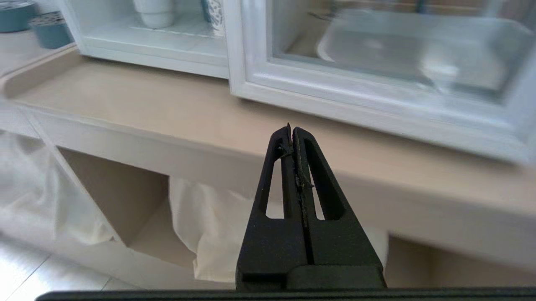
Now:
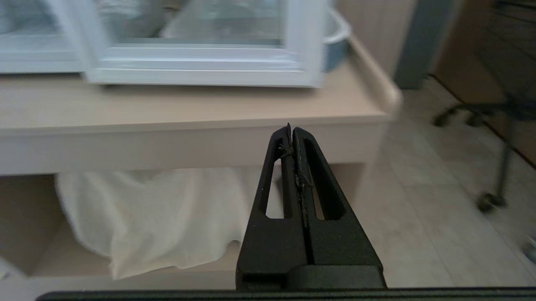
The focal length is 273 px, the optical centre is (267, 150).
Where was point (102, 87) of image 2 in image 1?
[240, 100]
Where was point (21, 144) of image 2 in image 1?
[157, 148]
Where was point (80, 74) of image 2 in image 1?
[220, 79]
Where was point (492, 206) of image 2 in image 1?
out of view
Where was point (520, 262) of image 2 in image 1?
out of view
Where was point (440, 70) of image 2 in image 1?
out of view
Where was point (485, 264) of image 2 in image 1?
out of view
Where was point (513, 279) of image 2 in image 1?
out of view
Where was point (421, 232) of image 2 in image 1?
out of view
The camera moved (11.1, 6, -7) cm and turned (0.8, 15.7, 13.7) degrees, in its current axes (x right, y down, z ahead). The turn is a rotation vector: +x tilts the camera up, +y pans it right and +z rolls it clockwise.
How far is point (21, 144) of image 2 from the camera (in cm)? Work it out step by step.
Same point in image 1: (157, 148)
Lens distortion: small
Corrected for the turn = (157, 148) rotated by (-0.8, -15.7, -13.7) degrees = (61, 192)
Shift in y = 192 − 144 = 48 px
Pixels from centre = 192 − 150 = 42 px
Depth = (focal length × move down − pixels from centre × move ahead) / shift = (273 × 6 − 42 × (-7)) / 48 = (1638 − (-294)) / 48 = 1932 / 48 = 40.2 cm
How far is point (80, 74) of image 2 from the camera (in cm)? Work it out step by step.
Same point in image 1: (220, 79)
Lens distortion: small
Corrected for the turn = (220, 79) rotated by (-0.8, -15.7, -13.7) degrees = (121, 100)
Shift in x = 121 − 80 = 41 px
Pixels from centre = 121 − 267 = -146 px
Depth = (focal length × move right − pixels from centre × move ahead) / shift = (273 × 11.1 − (-146) × (-7)) / 41 = (3030.3 − 1022) / 41 = 2008.3 / 41 = 49.0 cm
